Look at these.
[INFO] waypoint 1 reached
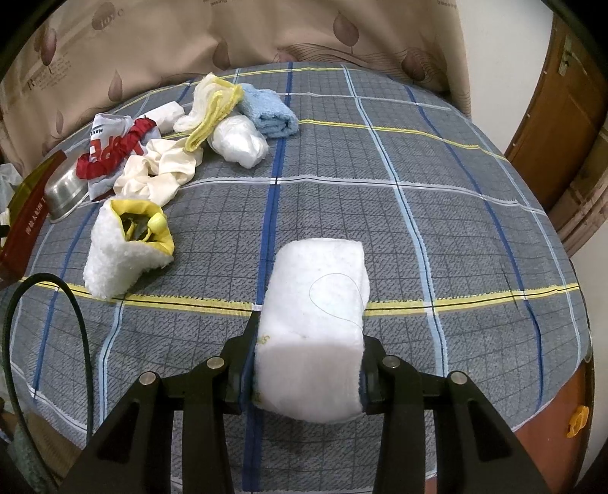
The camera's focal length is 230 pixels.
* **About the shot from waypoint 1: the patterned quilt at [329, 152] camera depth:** 21.0 centimetres.
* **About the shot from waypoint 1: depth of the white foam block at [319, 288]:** 9.2 centimetres.
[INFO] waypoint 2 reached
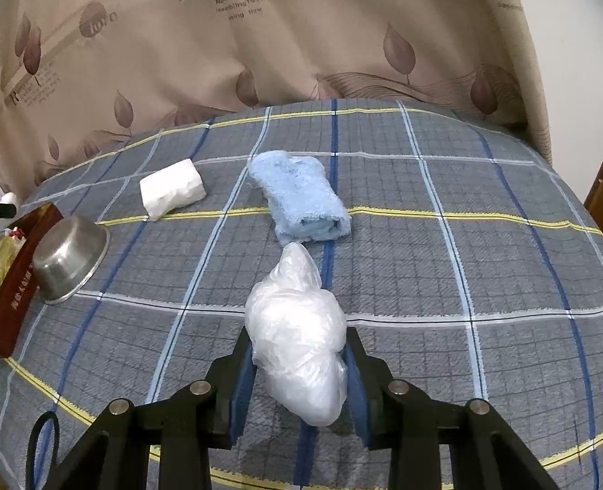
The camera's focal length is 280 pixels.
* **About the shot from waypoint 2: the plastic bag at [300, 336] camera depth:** 9.5 centimetres.
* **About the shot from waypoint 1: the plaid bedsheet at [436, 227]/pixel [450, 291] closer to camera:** Pixel [450, 291].
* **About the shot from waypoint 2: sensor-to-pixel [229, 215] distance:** 26.7 centimetres.
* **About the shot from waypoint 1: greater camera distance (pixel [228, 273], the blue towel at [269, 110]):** The blue towel at [269, 110].
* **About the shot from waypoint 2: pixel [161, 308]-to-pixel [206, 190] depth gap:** 11.0 centimetres.
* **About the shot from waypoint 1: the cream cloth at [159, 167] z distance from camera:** 17.6 centimetres.
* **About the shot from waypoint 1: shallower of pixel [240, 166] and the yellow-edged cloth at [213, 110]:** The yellow-edged cloth at [213, 110].
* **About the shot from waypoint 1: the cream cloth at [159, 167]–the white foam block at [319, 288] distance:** 18.8 centimetres.
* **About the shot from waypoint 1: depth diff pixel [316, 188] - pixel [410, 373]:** 11.3 centimetres.
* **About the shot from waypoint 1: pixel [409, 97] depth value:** 29.8 centimetres.
